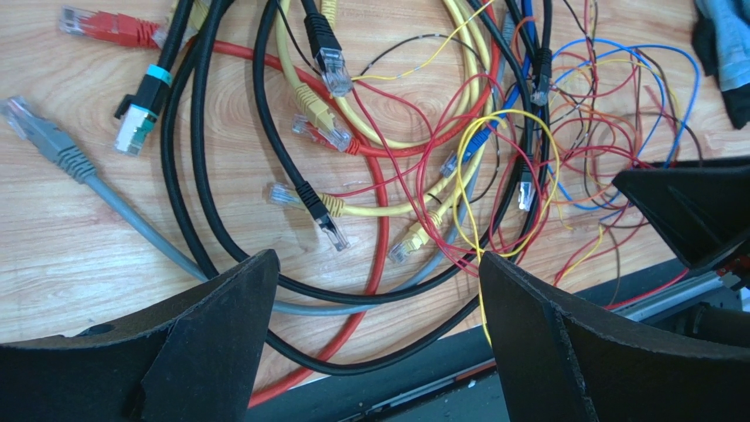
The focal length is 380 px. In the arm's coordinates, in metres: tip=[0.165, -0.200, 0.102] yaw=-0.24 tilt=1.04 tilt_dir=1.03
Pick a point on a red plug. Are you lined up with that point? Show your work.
Red plug: at (120, 30)
Going straight down, the gripper lands at: (309, 257)
Gap right in the image ≈ -0.102 m
Gap up in the image ≈ 0.109 m
Image right, in the arm's axes = (cos(yaw), sin(yaw)) = (cos(-0.24), sin(-0.24)) = (0.971, -0.238)
Image up, in the arm's axes = (-sin(yaw), cos(yaw)) = (0.238, 0.971)
Move = gap right * image right + gap up * image up = -0.102 * (0.971, -0.238) + 0.109 * (0.238, 0.971) = (-0.073, 0.130) m
Goal = tip + move = (0.165, -0.200) + (-0.073, 0.130) = (0.092, -0.070) m
Distance to move = sqrt((-0.073)^2 + 0.130^2) = 0.149 m
Lined up (within 0.02 m)? 0.149 >= 0.02, so no
